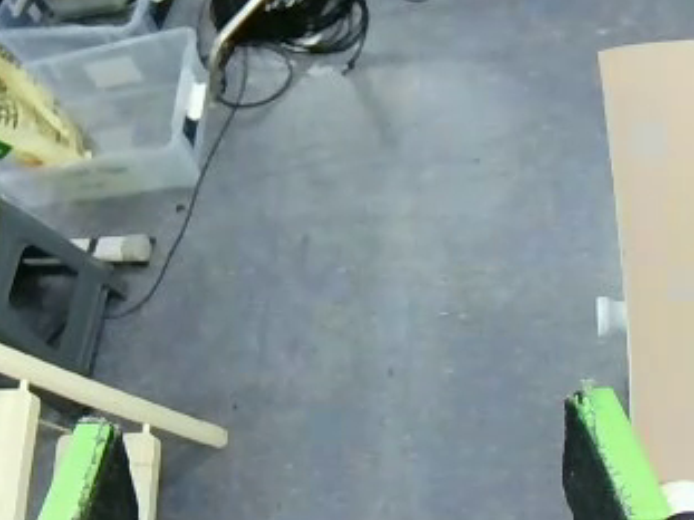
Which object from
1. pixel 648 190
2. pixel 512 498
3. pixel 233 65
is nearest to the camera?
pixel 648 190

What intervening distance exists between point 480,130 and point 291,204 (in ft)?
1.428

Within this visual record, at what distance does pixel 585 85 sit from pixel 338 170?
1.863ft

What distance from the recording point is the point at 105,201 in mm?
1883

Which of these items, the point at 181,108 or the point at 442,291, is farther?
the point at 181,108

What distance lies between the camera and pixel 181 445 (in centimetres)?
155.5

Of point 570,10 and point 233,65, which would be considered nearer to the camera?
point 570,10

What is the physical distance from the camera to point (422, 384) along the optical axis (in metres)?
1.479

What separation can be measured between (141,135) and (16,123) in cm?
31.6

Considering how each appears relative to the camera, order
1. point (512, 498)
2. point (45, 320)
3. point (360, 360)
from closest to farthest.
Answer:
1. point (512, 498)
2. point (360, 360)
3. point (45, 320)

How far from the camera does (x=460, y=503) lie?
1.367m

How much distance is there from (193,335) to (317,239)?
0.328 meters

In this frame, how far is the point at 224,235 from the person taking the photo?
5.728 ft

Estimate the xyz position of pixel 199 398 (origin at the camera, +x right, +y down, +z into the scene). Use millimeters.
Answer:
(-292, 279, 1589)

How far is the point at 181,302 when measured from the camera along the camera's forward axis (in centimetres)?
170.0

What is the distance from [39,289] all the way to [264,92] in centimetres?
70.2

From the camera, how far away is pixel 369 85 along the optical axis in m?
1.817

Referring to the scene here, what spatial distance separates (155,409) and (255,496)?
0.260m

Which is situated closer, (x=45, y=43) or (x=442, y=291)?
(x=442, y=291)

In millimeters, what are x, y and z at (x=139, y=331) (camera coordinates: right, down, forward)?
(-444, 157, 1697)

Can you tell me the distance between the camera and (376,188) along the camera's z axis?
1.690 metres

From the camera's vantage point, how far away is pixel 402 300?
156.4 cm

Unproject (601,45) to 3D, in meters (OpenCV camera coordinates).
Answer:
(0.569, -0.468, 1.693)
